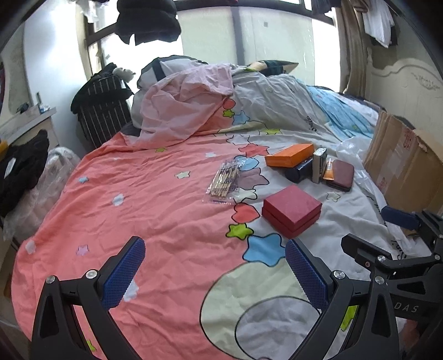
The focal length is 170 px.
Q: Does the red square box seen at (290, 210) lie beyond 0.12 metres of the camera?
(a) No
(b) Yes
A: b
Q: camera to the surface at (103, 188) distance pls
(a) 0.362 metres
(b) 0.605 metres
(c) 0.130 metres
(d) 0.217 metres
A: a
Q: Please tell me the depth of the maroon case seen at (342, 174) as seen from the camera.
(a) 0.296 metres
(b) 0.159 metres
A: a
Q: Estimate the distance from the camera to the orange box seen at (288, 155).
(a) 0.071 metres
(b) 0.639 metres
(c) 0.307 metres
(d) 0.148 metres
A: c
